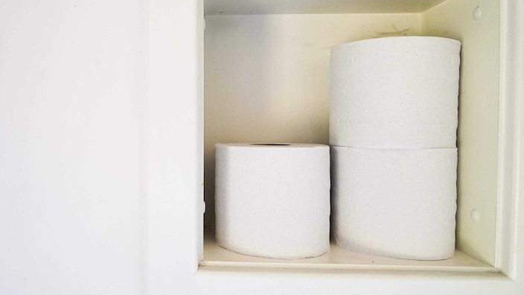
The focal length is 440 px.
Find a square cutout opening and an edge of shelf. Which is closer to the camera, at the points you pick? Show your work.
Square cutout opening: pixel (294, 81), depth ≈ 47.9 cm
Edge of shelf: pixel (338, 261), depth ≈ 38.9 cm
Compare the depths: 38.9 < 47.9
Answer: edge of shelf
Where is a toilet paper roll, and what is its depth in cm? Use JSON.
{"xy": [395, 93], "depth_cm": 38.5}
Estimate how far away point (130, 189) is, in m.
0.418
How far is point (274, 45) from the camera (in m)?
0.478
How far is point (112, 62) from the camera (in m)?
0.416
